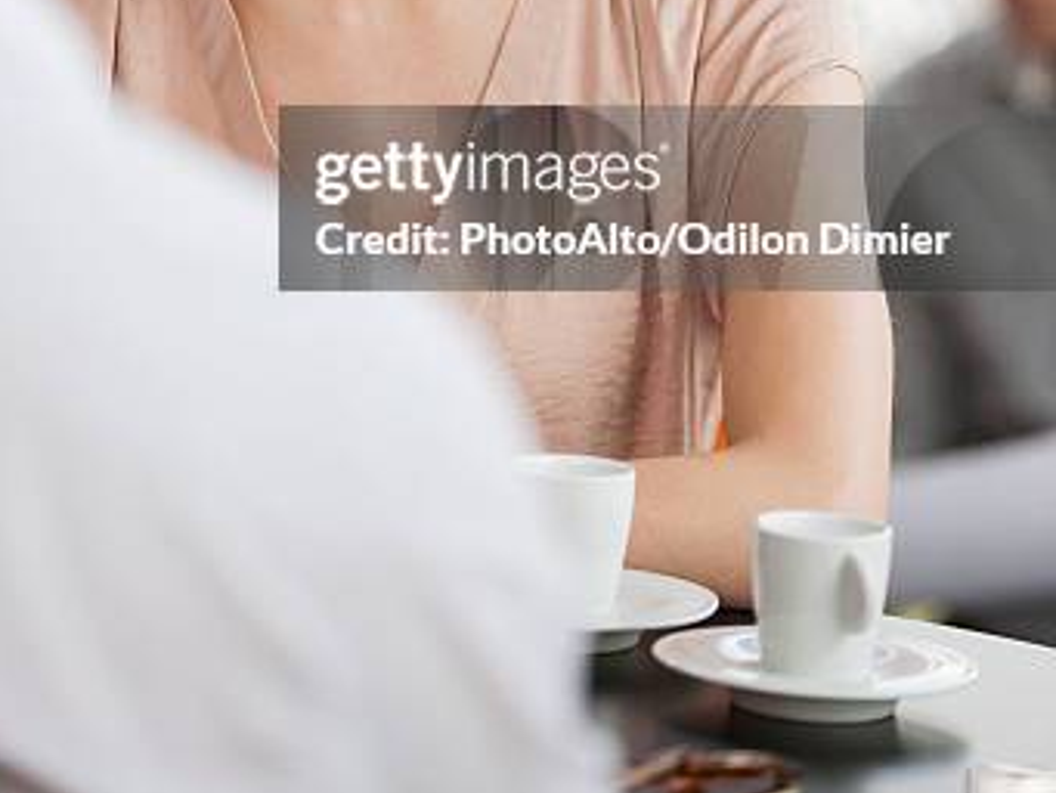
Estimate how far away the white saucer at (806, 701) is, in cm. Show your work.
Edges: (665, 669), (976, 664)
Physical size ~ 11.3 cm
Apparent size = sqrt((976 - 665)**2 + (669 - 664)**2) = 311 px
Focal length ~ 7290 px
Depth = focal length * physical size / apparent size = 7290 * 11.3 / 311 = 264.9 cm
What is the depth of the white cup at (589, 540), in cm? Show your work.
Edges: (539, 453), (605, 625)
Physical size ~ 6.9 cm
Apparent size = sqrt((605 - 539)**2 + (625 - 453)**2) = 184 px
Depth = focal length * physical size / apparent size = 7290 * 6.9 / 184 = 273.4 cm
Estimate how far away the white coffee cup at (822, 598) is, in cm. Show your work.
Edges: (816, 512), (816, 684)
Physical size ~ 6.3 cm
Apparent size = 684 - 512 = 172 px
Depth = focal length * physical size / apparent size = 7290 * 6.3 / 172 = 267.0 cm
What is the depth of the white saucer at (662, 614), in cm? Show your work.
Edges: (589, 642), (718, 596)
Physical size ~ 5.1 cm
Apparent size = sqrt((718 - 589)**2 + (642 - 596)**2) = 137 px
Depth = focal length * physical size / apparent size = 7290 * 5.1 / 137 = 271.4 cm
